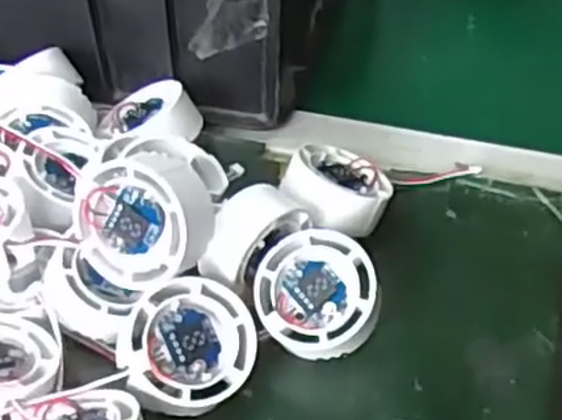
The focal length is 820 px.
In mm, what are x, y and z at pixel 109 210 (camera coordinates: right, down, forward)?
(-72, 0, 350)

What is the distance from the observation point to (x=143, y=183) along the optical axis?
1.099ft

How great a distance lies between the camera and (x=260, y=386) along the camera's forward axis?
367 millimetres

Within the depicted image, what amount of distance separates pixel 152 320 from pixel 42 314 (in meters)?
0.06

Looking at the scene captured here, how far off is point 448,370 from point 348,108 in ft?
1.45

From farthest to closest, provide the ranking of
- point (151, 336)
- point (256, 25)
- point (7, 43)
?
point (7, 43) → point (256, 25) → point (151, 336)

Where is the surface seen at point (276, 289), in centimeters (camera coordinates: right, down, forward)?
(-0.2, 3.5, 36.9)

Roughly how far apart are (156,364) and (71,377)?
0.05 meters

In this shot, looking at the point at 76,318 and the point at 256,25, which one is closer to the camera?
the point at 76,318

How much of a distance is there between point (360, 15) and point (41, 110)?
0.39 meters

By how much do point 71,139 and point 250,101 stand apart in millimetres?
106

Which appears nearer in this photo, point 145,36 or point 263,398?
point 263,398

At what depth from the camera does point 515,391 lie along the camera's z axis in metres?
0.36

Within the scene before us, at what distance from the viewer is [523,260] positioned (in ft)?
1.35

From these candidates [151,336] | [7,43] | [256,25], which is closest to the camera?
[151,336]

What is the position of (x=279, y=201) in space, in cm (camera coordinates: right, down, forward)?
(-0.1, -0.4, 37.9)

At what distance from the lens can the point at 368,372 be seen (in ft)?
1.20

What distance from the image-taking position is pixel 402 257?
1.357 ft

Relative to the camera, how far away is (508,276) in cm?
40.6

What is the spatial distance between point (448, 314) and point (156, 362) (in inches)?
5.47

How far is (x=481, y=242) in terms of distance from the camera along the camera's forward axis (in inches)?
16.63

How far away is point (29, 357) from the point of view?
34.8 cm
